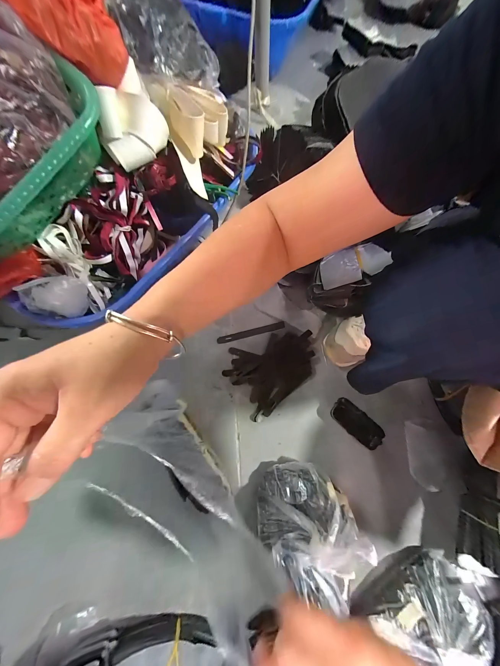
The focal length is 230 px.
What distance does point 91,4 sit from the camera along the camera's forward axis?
0.297 meters

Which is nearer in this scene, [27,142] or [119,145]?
[27,142]

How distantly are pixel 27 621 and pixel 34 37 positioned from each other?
851 mm

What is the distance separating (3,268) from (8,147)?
16.5 centimetres

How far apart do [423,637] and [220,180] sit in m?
0.878

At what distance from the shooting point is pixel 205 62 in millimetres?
410

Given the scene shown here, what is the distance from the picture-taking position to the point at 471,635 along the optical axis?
345 mm

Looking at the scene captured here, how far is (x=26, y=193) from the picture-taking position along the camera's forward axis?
0.927 feet

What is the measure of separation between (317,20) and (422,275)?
1237 millimetres

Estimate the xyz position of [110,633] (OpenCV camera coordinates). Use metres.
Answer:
(-0.219, 0.472, 0.357)

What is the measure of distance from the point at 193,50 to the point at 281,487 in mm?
789

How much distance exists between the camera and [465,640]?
344 mm

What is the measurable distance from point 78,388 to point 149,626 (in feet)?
1.681

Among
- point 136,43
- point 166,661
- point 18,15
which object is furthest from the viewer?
point 136,43

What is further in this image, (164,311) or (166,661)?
(166,661)

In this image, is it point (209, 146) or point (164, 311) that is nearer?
point (164, 311)

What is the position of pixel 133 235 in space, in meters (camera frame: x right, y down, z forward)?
(-0.223, -0.186, 0.433)

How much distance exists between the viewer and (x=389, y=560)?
0.419 metres

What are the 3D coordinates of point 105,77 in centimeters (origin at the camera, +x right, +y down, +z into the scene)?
(-21.3, -37.7, 33.5)

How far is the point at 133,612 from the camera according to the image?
37.5cm

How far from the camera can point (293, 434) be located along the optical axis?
48.5 centimetres

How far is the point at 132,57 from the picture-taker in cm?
35.5

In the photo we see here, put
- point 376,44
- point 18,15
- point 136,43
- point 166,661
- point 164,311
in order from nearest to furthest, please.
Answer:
point 164,311
point 18,15
point 166,661
point 136,43
point 376,44
